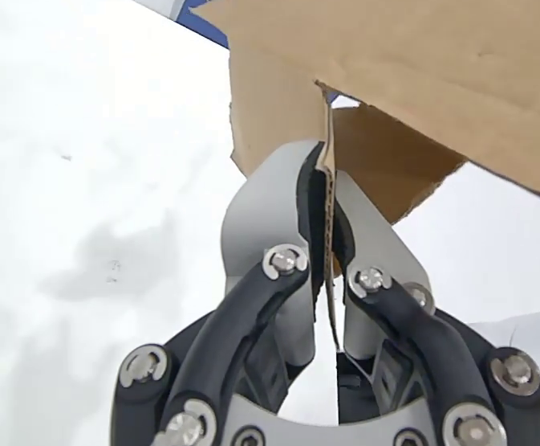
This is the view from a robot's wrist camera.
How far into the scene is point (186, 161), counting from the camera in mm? 511 mm.
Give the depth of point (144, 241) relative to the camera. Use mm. 447 mm.
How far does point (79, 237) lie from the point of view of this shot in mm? 416 mm.
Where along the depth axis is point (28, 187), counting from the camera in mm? 410 mm.
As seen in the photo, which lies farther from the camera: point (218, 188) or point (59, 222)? Point (218, 188).
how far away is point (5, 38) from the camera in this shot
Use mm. 453 mm.
